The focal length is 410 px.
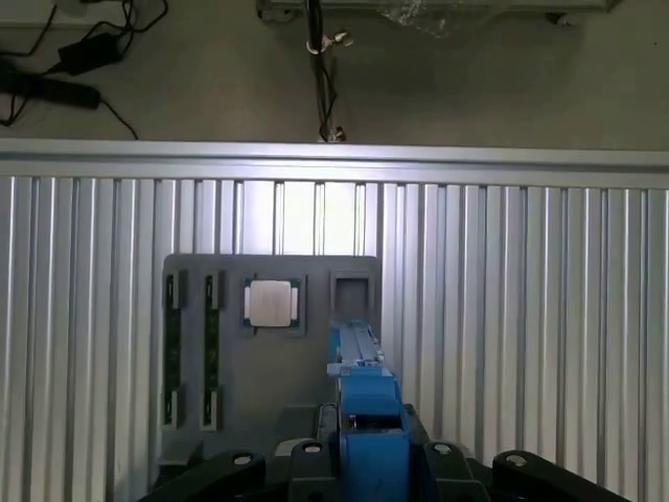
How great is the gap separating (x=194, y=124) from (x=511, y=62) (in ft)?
3.275

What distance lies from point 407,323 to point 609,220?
0.740 feet

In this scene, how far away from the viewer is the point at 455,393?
0.394m

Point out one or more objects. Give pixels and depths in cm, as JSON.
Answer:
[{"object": "disk", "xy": [361, 392], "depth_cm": 12.3}, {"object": "small square silver chip", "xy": [272, 303], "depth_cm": 37.6}, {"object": "fixture plate", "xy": [272, 403], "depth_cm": 38.8}, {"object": "ribbed aluminium table", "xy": [523, 314], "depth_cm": 40.1}]

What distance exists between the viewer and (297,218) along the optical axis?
398mm

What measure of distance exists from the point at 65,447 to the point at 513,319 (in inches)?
17.67

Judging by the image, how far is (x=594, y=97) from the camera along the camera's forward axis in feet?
4.152

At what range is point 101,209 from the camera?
15.65 inches

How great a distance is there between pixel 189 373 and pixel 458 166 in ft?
1.071

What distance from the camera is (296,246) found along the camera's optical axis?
1.302 feet

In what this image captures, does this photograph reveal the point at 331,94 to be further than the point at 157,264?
Yes

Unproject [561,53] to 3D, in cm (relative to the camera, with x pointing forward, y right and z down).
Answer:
(127.2, 71.3, -63.2)

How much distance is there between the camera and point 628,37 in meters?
1.277

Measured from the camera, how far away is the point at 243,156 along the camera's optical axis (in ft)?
1.324

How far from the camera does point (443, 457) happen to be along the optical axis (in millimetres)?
99

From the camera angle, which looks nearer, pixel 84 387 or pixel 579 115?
pixel 84 387

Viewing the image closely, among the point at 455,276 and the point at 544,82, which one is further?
the point at 544,82

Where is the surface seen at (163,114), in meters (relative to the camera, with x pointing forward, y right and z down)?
(1.251, -0.520, -0.433)
